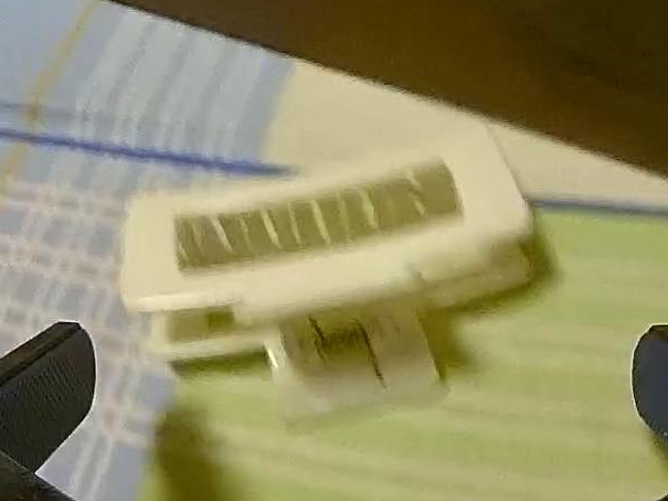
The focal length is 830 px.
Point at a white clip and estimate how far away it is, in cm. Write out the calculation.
Pixel: (334, 253)
Endpoints: (313, 170), (359, 404)
Span in pixels = √((359 − 313)² + (404 − 170)²) = 238 px
Physical span ≈ 5.2 cm
Distance from the camera = focal length × physical span / span in pixels = 830 × 5.2 / 238 = 18.1 cm
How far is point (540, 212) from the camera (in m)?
0.20
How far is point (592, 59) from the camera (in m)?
0.17
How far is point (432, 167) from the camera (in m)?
0.18
